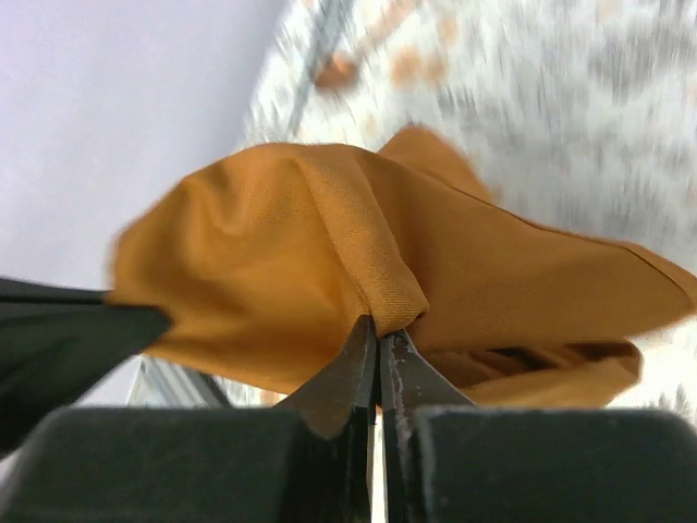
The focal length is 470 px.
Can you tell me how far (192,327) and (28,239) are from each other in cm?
52.7

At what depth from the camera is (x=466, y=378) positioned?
164mm

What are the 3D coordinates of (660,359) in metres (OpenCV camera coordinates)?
(0.207, 0.065, 0.295)

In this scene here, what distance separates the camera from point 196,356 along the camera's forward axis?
0.21 m

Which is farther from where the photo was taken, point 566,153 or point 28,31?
point 28,31

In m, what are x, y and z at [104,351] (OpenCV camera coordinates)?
(-0.104, 0.038, 0.207)

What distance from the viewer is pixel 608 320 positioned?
17.6cm

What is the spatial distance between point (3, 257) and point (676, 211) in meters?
0.72

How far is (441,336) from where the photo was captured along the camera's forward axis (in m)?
0.15

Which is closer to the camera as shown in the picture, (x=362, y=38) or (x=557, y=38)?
(x=557, y=38)

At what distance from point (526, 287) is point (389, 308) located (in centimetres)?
6.4

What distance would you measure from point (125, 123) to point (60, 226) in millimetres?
158

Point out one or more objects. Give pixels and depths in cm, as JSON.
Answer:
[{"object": "napkin", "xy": [352, 256], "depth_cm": 15.2}]

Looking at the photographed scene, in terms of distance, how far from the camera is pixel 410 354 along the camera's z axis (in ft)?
0.35

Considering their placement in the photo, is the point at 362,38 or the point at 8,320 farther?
the point at 362,38

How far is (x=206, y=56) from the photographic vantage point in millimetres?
646

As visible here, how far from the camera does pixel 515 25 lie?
0.40 metres

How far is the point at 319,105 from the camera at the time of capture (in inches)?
22.18
